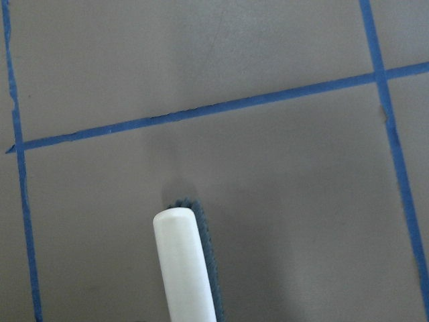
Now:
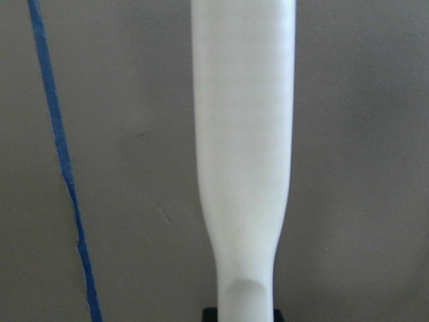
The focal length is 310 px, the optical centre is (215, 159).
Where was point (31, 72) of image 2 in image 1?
[19, 242]
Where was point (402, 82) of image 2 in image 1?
[268, 255]
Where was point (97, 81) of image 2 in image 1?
[62, 250]
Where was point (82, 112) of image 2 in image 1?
[51, 271]
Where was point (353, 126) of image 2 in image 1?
[237, 286]
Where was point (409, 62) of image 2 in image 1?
[271, 242]
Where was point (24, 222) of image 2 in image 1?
out of view
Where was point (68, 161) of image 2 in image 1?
[39, 307]
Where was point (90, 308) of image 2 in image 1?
out of view
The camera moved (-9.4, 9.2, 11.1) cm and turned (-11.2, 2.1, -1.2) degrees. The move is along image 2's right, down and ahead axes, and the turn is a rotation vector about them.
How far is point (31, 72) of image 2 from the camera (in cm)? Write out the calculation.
In image 1: (19, 242)
Lens distortion: small
With the camera's turn undone = (19, 242) rotated by (11.2, -2.1, 1.2) degrees = (8, 177)
Shift in y = 177 - 72 = 105 px
Pixels from centre = 177 - 159 = 18 px
Depth = (focal length · move down - pixels from centre · move ahead) / shift = (310 · 9.2 - 18 · 11.1) / 105 = (2852 - 199.8) / 105 = 2652.2 / 105 = 25.3 cm
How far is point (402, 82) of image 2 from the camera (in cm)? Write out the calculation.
In image 1: (268, 255)
Lens distortion: small
With the camera's turn undone = (268, 255) rotated by (11.2, -2.1, 1.2) degrees = (253, 192)
Shift in x = 253 - 402 = -149 px
Pixels from centre = 253 - 215 = 38 px
Depth = (focal length · move right - pixels from centre · move ahead) / shift = (310 · (-9.4) - 38 · 11.1) / (-149) = (-2914 - 421.8) / (-149) = -3335.8 / (-149) = 22.4 cm
